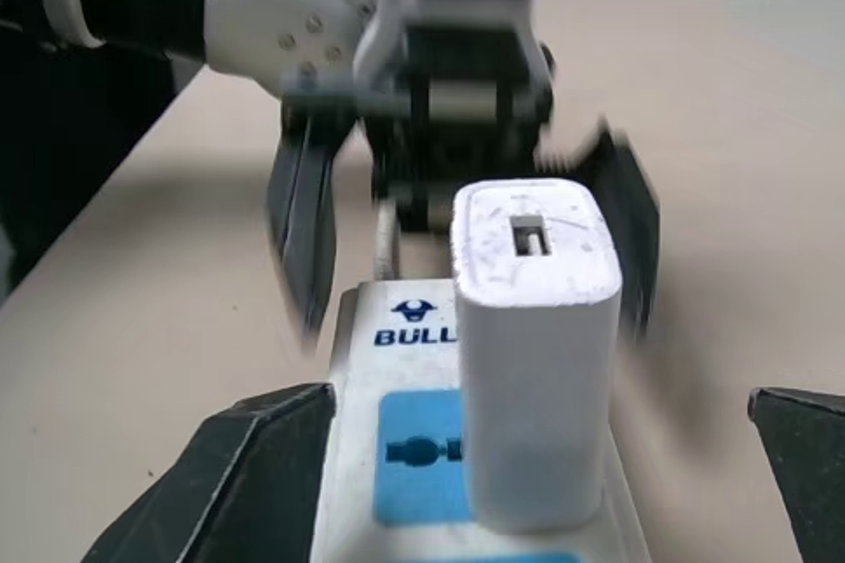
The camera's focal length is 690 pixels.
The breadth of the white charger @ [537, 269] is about 2 cm.
